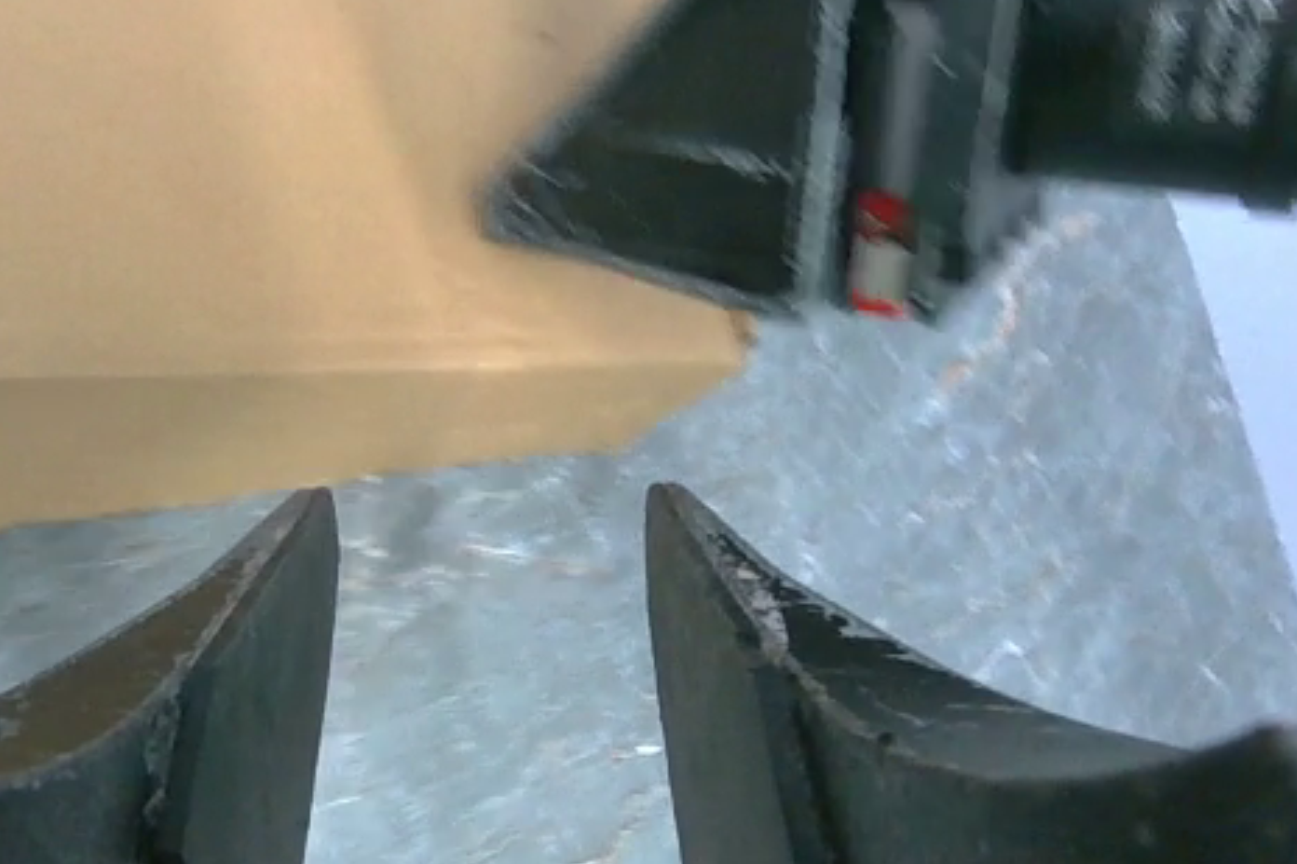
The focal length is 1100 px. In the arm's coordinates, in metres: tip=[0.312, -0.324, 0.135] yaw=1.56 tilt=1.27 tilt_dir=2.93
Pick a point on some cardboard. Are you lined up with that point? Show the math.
Cardboard: at (65, 71)
Where the gripper would land if lowered straight down: (305, 574)
Offset right in the image ≈ -0.053 m
Offset up in the image ≈ 0.084 m
Image right, in the arm's axes = (cos(yaw), sin(yaw)) = (cos(1.56), sin(1.56)) = (0.011, 1.000)
Image up, in the arm's axes = (-sin(yaw), cos(yaw)) = (-1.000, 0.011)
Move = offset right × image right + offset up × image up = -0.053 × (0.011, 1.000) + 0.084 × (-1.000, 0.011) = (-0.085, -0.052) m
New position = tip + move = (0.312, -0.324) + (-0.085, -0.052) = (0.227, -0.376) m
Distance to move = √((-0.085)² + (-0.052)²) = 0.100 m
Lined up (within 0.02 m)? 0.100 ≥ 0.02, so no
